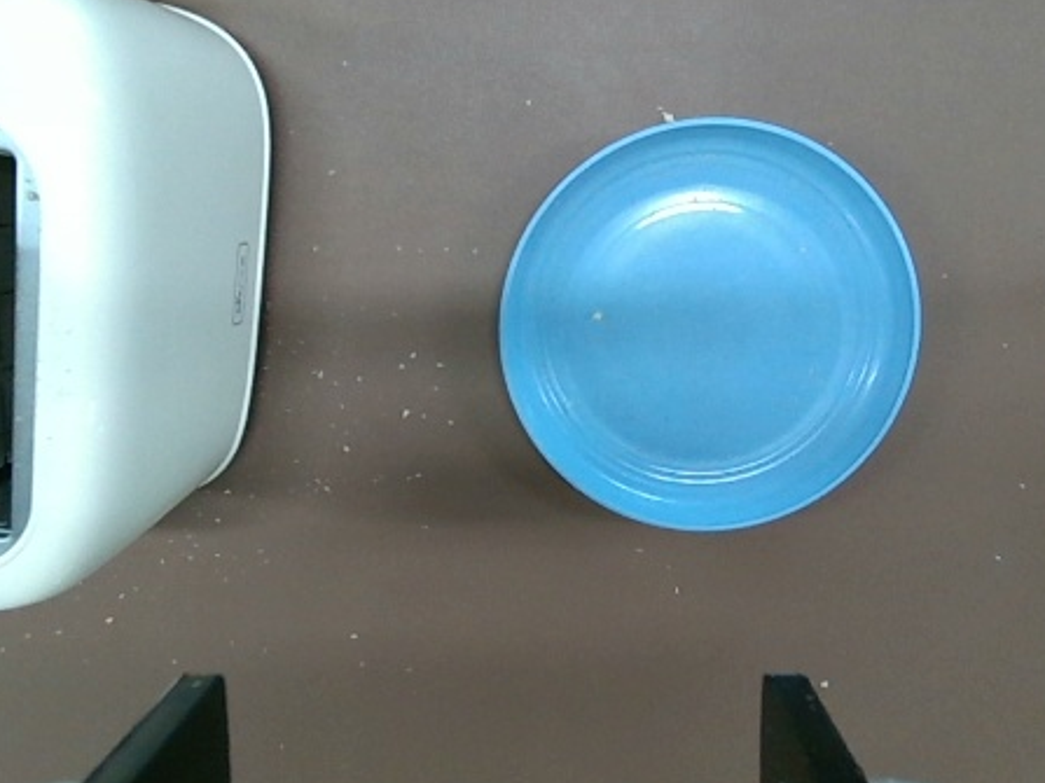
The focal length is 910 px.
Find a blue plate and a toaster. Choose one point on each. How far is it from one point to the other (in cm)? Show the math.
Blue plate: at (711, 307), depth: about 44.4 cm
Toaster: at (61, 132), depth: about 27.7 cm
Difference in the image plane: about 23.3 cm
Depth difference = 44.4 - 27.7 = 16.7 cm
Distance = sqrt(difference in the image plane^2 + depth difference^2) = sqrt(23.3^2 + 16.7^2) = 28.7 cm
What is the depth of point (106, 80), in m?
0.282
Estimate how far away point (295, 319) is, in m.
0.450
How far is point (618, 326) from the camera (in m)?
0.445
